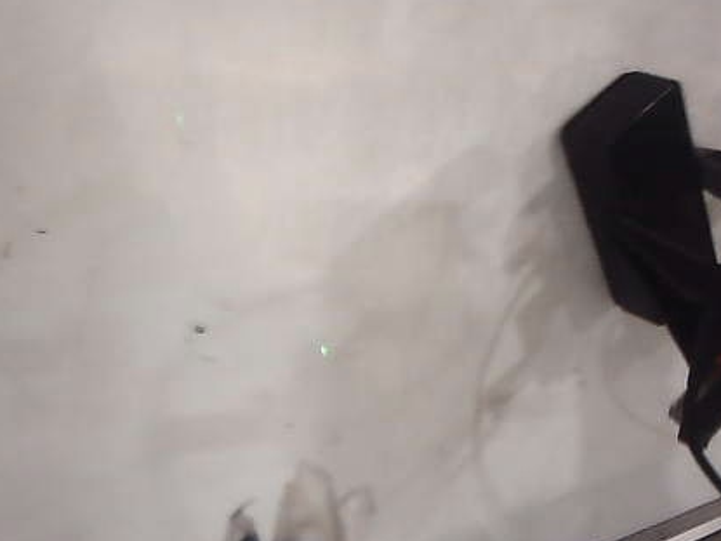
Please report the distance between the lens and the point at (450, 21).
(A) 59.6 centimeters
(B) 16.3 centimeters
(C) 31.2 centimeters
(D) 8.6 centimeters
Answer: (C)
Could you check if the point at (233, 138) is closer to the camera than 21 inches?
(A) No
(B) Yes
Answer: (B)
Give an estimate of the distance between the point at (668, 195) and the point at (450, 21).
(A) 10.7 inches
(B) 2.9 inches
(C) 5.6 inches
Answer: (C)
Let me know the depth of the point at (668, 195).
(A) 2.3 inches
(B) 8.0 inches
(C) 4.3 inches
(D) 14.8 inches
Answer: (D)
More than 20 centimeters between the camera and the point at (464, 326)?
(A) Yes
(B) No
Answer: (A)
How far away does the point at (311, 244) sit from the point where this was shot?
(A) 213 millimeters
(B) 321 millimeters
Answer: (B)
